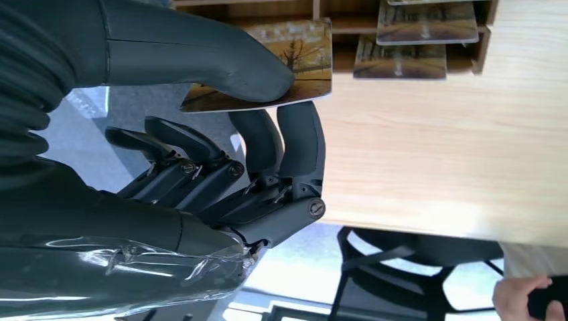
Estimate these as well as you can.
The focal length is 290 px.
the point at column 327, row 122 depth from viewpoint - 0.458 m
